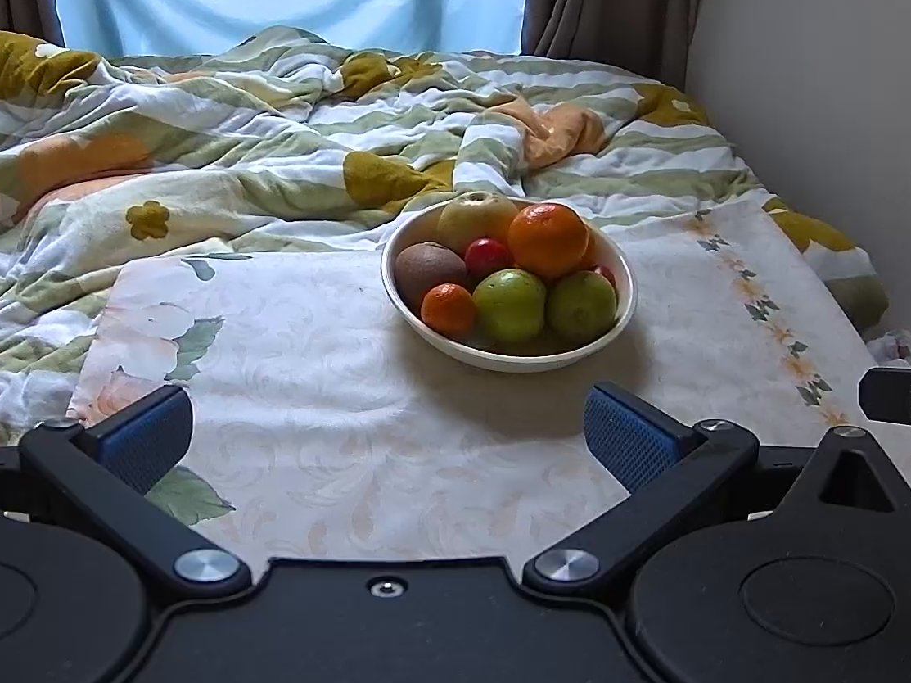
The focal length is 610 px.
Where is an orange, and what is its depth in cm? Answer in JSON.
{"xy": [547, 235], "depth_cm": 42.1}
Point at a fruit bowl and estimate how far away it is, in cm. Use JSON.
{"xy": [538, 357], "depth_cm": 38.5}
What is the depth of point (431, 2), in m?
1.59
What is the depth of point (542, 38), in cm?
154.7
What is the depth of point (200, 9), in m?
1.53
